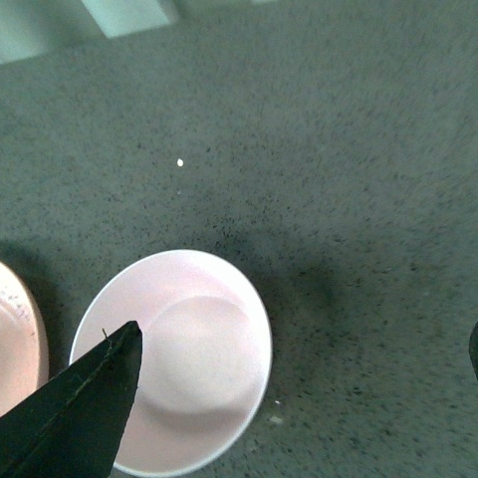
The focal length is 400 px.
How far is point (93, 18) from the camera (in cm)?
43.6
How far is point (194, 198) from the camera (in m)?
0.31
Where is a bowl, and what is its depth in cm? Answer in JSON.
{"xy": [198, 311], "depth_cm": 26.4}
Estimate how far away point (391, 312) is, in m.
0.24
